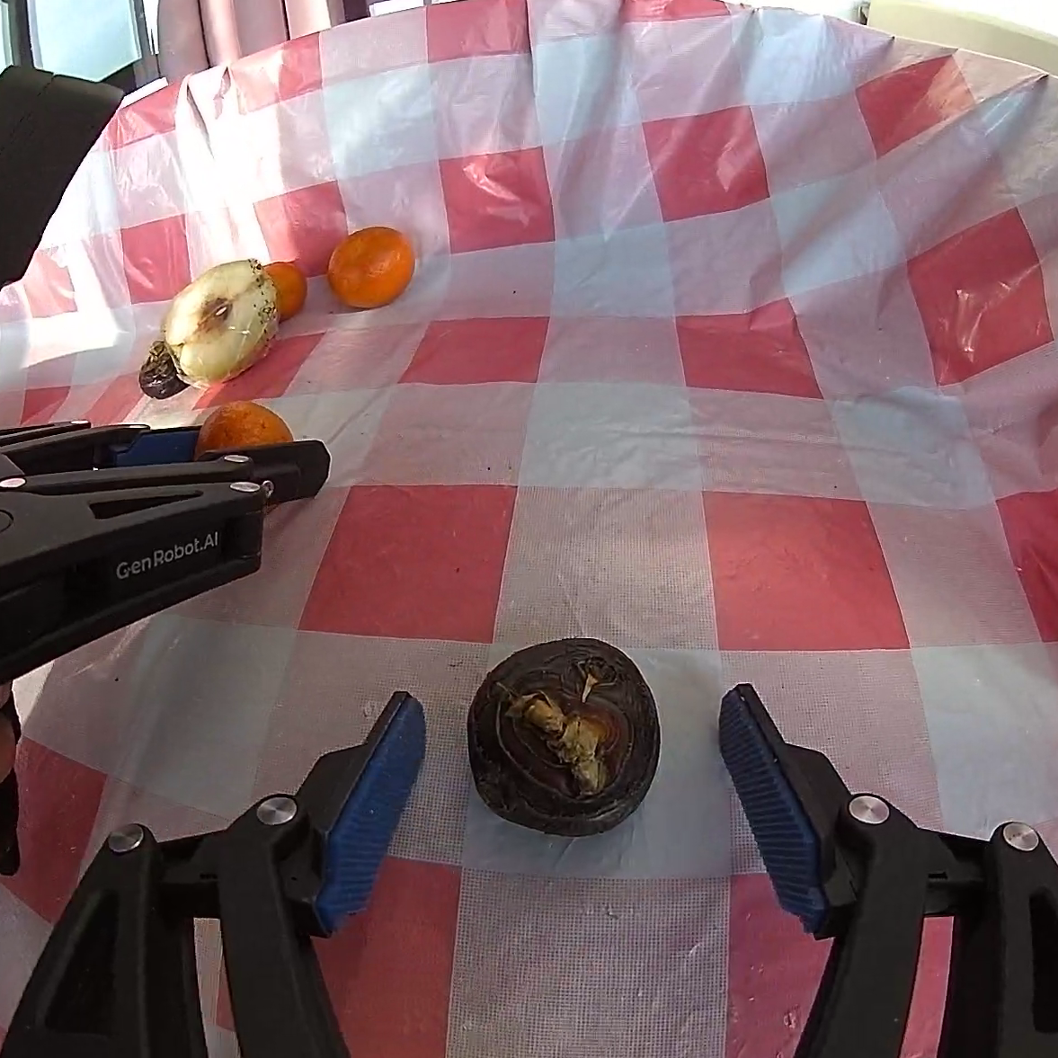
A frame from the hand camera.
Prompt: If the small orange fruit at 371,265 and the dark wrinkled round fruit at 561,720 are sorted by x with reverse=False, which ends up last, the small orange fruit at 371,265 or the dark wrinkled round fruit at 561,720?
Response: the dark wrinkled round fruit

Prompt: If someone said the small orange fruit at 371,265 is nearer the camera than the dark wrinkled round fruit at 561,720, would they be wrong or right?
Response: wrong

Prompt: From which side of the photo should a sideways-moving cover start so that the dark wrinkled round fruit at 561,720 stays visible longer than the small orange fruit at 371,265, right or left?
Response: left

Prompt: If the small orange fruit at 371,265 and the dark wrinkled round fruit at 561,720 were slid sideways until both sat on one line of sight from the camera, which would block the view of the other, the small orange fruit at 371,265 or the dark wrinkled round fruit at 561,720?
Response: the dark wrinkled round fruit

